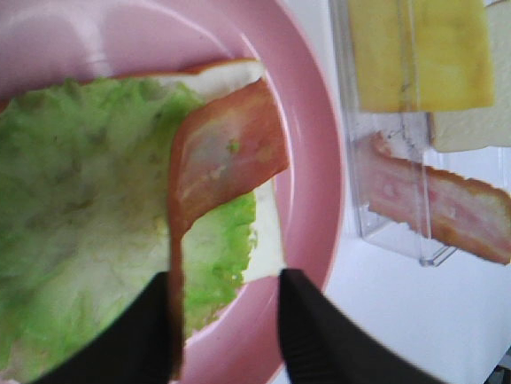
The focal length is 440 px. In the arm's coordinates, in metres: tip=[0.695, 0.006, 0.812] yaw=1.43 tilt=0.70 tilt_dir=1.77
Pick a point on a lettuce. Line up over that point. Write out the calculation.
Lettuce: at (57, 231)
Spot straight below the gripper: (137, 256)
Error right in the image ≈ -0.028 m
Error up in the image ≈ 0.014 m
Image right, in the arm's axes = (cos(yaw), sin(yaw)) = (cos(1.43), sin(1.43)) = (0.140, 0.990)
Image up, in the arm's axes = (-sin(yaw), cos(yaw)) = (-0.990, 0.140)
Move = error right · image right + error up · image up = -0.028 · (0.140, 0.990) + 0.014 · (-0.990, 0.140) = (-0.018, -0.026) m
Target = tip + move = (0.695, 0.006) + (-0.018, -0.026) = (0.677, -0.020) m
Distance to move = √((-0.018)² + (-0.026)²) = 0.032 m
Lined up before moving (within 0.02 m)? 0.032 ≥ 0.02, so no
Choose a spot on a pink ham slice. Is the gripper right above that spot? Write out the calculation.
Pink ham slice: at (470, 210)
Spot straight below the gripper: (137, 256)
Error right in the image ≈ 0.169 m
Error up in the image ≈ 0.006 m
Image right, in the arm's axes = (cos(yaw), sin(yaw)) = (cos(1.43), sin(1.43)) = (0.140, 0.990)
Image up, in the arm's axes = (-sin(yaw), cos(yaw)) = (-0.990, 0.140)
Move = error right · image right + error up · image up = 0.169 · (0.140, 0.990) + 0.006 · (-0.990, 0.140) = (0.018, 0.168) m
Target = tip + move = (0.695, 0.006) + (0.018, 0.168) = (0.713, 0.174) m
Distance to move = √(0.018² + 0.168²) = 0.169 m
Lined up (within 0.02 m)? 0.169 ≥ 0.02, so no
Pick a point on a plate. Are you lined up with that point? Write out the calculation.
Plate: at (11, 42)
Spot straight below the gripper: (137, 256)
Error right in the image ≈ -0.032 m
Error up in the image ≈ 0.074 m
Image right, in the arm's axes = (cos(yaw), sin(yaw)) = (cos(1.43), sin(1.43)) = (0.140, 0.990)
Image up, in the arm's axes = (-sin(yaw), cos(yaw)) = (-0.990, 0.140)
Move = error right · image right + error up · image up = -0.032 · (0.140, 0.990) + 0.074 · (-0.990, 0.140) = (-0.078, -0.021) m
Target = tip + move = (0.695, 0.006) + (-0.078, -0.021) = (0.617, -0.015) m
Distance to move = √((-0.078)² + (-0.021)²) = 0.081 m
Lined up (within 0.02 m)? 0.081 ≥ 0.02, so no
